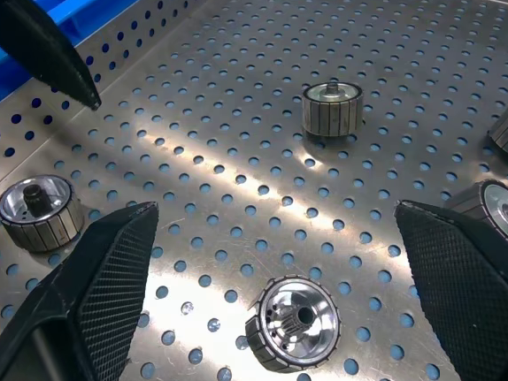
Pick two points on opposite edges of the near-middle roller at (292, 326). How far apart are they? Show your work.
Physical size ~ 3.7 cm
Edge pixels: (255, 307), (333, 348)
Apparent size = sqrt((333 - 255)**2 + (348 - 307)**2) = 88 px
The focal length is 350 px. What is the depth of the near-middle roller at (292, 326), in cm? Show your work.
Depth = focal length * physical size / apparent size = 350 * 3.7 / 88 = 14.7 cm
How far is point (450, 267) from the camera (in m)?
0.08
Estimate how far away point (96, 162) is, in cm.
23.7
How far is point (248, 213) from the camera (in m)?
0.21
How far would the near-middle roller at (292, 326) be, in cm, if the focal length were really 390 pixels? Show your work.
Depth = focal length * physical size / apparent size = 390 * 3.7 / 88 = 16.4 cm
